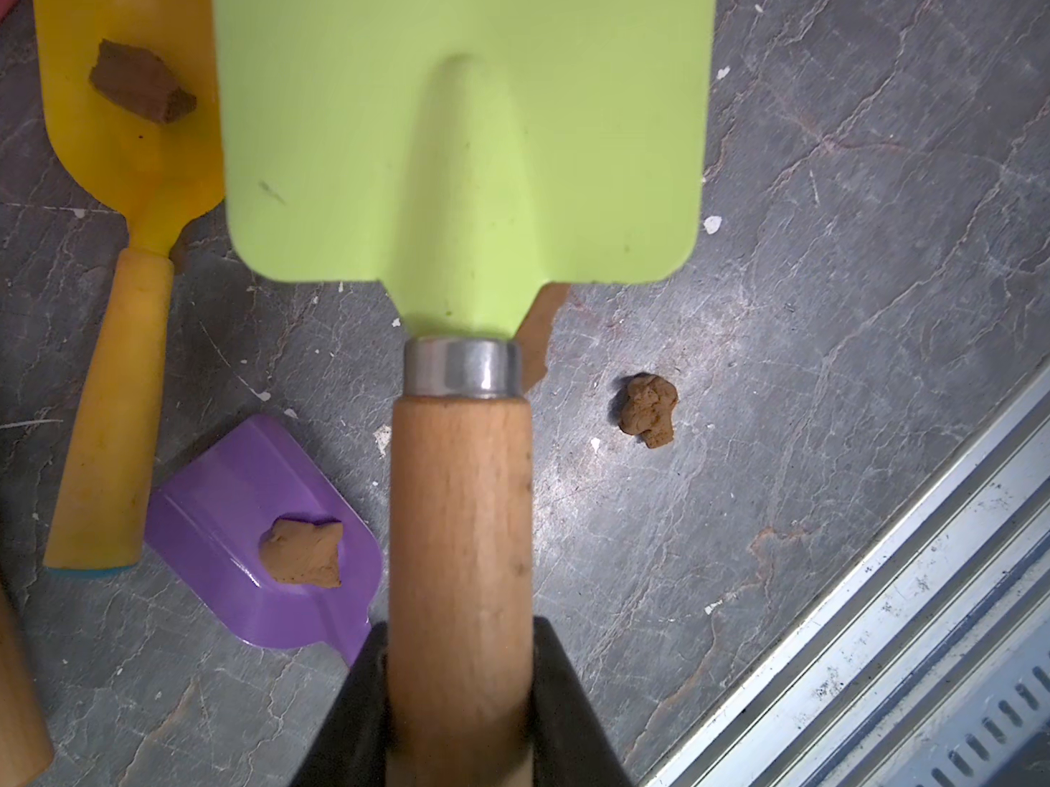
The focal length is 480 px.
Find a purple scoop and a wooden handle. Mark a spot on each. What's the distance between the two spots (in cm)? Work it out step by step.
Purple scoop: at (254, 482), depth: about 18.9 cm
Wooden handle: at (459, 664), depth: about 6.2 cm
Offset across the image: about 8.1 cm
Depth offset = 18.9 - 6.2 = 12.7 cm
Total distance = sqrt(offset across the image^2 + depth offset^2) = sqrt(8.1^2 + 12.7^2) = 15.1 cm
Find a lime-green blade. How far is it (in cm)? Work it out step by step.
Location: (464, 120)
Edge pixels: (224, 153), (703, 153)
Size in the image = 703 - 224 = 479 px
Real size: about 7.1 cm
Distance = focal length * real size / size in the image = 480 * 7.1 / 479 = 7.1 cm
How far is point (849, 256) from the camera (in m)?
0.203
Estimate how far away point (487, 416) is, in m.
0.066
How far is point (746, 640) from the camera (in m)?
0.219
